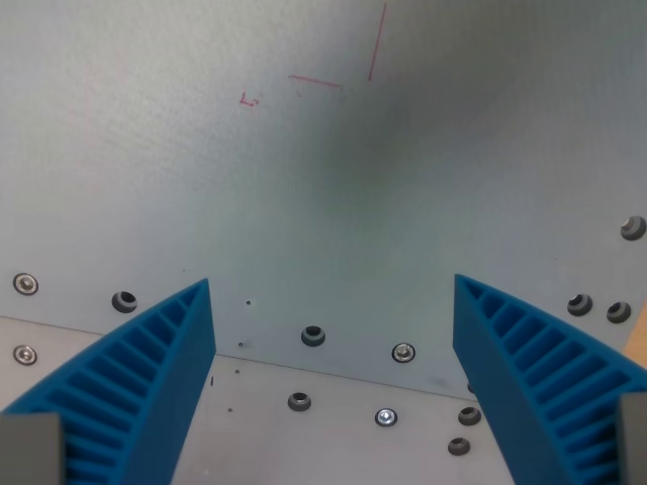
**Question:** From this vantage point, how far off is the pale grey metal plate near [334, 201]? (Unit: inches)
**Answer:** roughly 16.1 in

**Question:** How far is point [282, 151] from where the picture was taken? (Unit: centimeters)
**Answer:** roughly 39.5 cm

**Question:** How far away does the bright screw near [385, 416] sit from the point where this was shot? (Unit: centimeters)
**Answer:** roughly 48.9 cm

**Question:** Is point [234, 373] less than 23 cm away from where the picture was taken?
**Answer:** no

